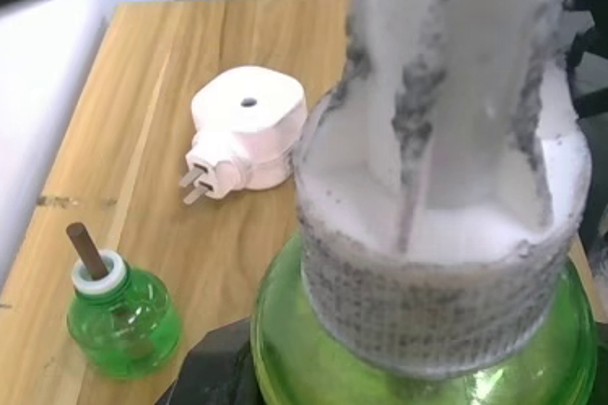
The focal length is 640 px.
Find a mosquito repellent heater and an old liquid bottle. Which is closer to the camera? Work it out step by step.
Mosquito repellent heater: pixel (244, 130), depth: about 32.8 cm
Old liquid bottle: pixel (125, 317), depth: about 25.5 cm
Comparison: 25.5 < 32.8
Answer: old liquid bottle
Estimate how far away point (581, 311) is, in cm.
7.2
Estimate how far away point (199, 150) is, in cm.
33.0
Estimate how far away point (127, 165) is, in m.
0.388
